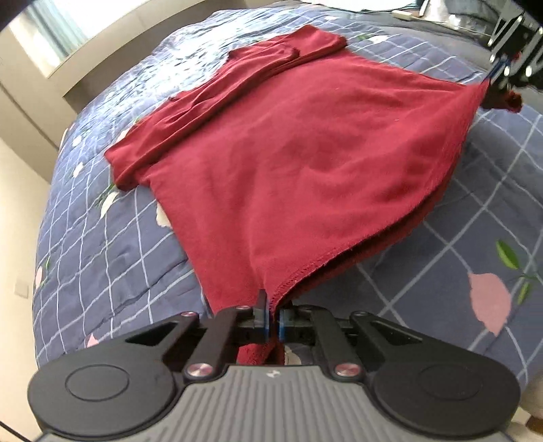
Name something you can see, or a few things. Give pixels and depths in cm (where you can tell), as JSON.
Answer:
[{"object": "window sill", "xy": [68, 61]}, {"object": "blue checked bedspread", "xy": [112, 272], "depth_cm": 27.6}, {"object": "dark red shirt", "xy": [305, 143], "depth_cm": 25.6}]

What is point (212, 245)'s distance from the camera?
233 mm

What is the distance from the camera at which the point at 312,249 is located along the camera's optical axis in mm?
176

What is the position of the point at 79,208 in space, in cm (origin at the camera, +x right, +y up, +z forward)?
(-38.1, 5.3, 38.0)

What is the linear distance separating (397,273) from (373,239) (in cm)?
5.9

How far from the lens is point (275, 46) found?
0.382m

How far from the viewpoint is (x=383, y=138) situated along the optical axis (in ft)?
0.721

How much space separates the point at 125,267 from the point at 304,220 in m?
0.229

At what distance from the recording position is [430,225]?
18.4 cm

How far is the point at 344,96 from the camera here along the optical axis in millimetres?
274

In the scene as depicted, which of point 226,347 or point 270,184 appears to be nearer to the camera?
point 226,347

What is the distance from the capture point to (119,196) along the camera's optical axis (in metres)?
0.344

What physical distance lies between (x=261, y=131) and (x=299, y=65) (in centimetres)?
18.6

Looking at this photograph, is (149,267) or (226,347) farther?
(149,267)

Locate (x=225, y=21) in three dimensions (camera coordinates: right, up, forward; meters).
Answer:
(-0.197, 0.862, 0.727)

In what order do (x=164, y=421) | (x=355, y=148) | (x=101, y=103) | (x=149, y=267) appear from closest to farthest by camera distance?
(x=164, y=421) < (x=355, y=148) < (x=149, y=267) < (x=101, y=103)

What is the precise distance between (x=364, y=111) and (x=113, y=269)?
0.368m

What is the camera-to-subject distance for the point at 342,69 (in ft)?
1.010
